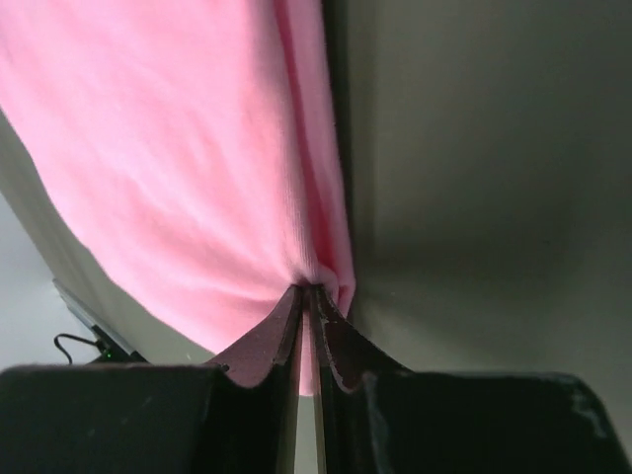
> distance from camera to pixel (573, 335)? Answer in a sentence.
From where the picture was taken, pixel (573, 335) is about 9.7 centimeters away.
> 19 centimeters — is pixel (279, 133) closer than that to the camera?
Yes
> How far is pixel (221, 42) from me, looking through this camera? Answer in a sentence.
Pixel (221, 42) has a depth from the camera of 10.1 centimeters.
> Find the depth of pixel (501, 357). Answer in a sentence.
Looking through the camera, pixel (501, 357) is about 11.7 centimeters away.
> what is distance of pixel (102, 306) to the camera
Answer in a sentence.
The distance between the lens and pixel (102, 306) is 55.5 centimeters.
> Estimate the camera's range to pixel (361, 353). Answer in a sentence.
The picture puts pixel (361, 353) at a depth of 8.4 centimeters.
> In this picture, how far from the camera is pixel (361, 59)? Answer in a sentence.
The distance between the lens and pixel (361, 59) is 9.8 centimeters.
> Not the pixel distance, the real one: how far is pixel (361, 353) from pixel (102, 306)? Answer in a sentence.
Between pixel (361, 353) and pixel (102, 306), the distance is 57.4 centimeters.
